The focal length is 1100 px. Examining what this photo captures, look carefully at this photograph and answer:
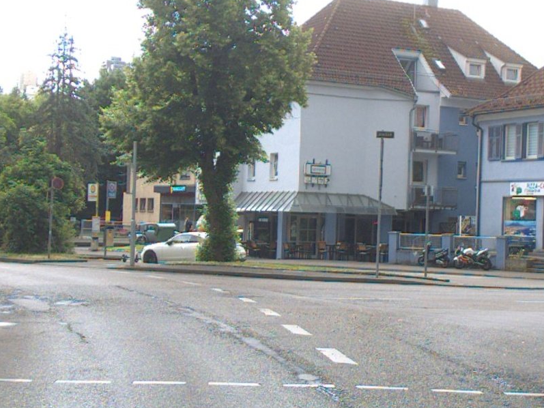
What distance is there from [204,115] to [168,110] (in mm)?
1847

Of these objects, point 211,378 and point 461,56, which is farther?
point 461,56

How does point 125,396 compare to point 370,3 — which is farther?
point 370,3

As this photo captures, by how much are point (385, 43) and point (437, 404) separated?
53593 mm

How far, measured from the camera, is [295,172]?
5692 centimetres

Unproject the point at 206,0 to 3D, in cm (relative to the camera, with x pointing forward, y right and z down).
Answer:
(3359, -198, -590)

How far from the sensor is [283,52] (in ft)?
111

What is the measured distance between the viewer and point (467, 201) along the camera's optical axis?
202 feet

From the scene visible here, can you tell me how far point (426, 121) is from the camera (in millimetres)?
60540

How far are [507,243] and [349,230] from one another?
18.4 meters

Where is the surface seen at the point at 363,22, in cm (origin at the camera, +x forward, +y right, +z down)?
(6259, 521, -985)

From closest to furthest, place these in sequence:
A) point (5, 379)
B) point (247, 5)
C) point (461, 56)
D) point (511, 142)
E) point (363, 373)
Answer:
point (5, 379) < point (363, 373) < point (247, 5) < point (511, 142) < point (461, 56)

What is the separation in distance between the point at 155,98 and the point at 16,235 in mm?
11931

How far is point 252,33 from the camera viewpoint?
3491cm

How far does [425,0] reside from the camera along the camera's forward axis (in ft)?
219

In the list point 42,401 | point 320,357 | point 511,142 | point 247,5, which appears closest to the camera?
point 42,401

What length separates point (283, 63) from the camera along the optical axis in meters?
33.9

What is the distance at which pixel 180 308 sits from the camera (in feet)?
64.4

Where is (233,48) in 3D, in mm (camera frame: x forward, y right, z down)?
(35793, -1249, -4799)

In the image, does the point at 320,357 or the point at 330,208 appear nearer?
the point at 320,357

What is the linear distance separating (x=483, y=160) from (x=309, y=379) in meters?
45.3

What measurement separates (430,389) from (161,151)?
96.2 feet

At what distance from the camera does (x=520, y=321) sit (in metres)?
19.7
